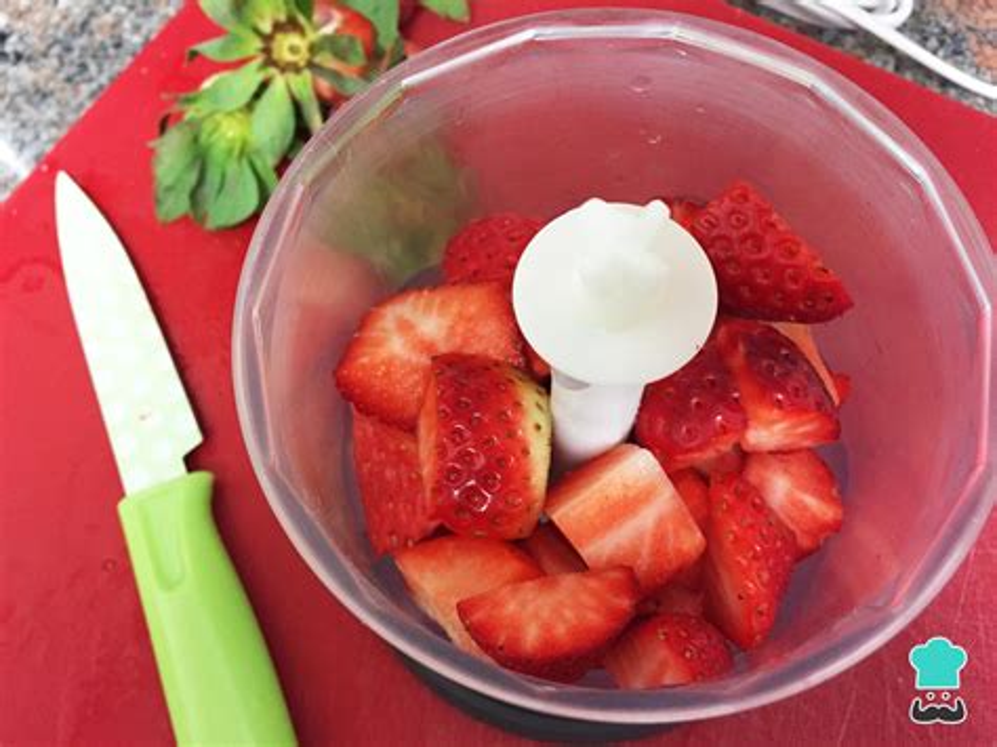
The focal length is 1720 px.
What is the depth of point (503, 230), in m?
0.319
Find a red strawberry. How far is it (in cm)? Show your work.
Location: (419, 339)
Edge pixels: (339, 390), (507, 299)
Apparent size = √((507 − 339)² + (390 − 299)²) = 191 px
True size ≈ 3.4 cm
Distance from the camera = focal length × true size / apparent size = 1720 × 3.4 / 191 = 30.6 cm
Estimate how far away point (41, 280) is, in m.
0.353
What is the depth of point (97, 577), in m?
0.333
